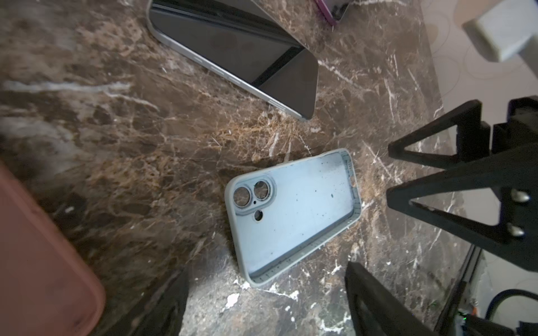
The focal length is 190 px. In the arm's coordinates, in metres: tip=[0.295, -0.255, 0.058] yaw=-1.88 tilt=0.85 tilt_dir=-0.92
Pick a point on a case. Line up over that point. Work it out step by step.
Case: at (293, 214)
Going straight down, the gripper lands at: (229, 257)
Gap right in the image ≈ 0.058 m
Gap up in the image ≈ 0.026 m
Image right, in the arm's axes = (cos(yaw), sin(yaw)) = (cos(-1.88), sin(-1.88)) = (-0.304, -0.953)
Image up, in the arm's axes = (-sin(yaw), cos(yaw)) = (0.953, -0.304)
Move = gap right × image right + gap up × image up = 0.058 × (-0.304, -0.953) + 0.026 × (0.953, -0.304) = (0.007, -0.063) m
Target = tip + move = (0.295, -0.255) + (0.007, -0.063) = (0.302, -0.318) m
Distance to move = √(0.007² + (-0.063)²) = 0.063 m
Lined up before moving (within 0.02 m)? 0.063 ≥ 0.02, so no
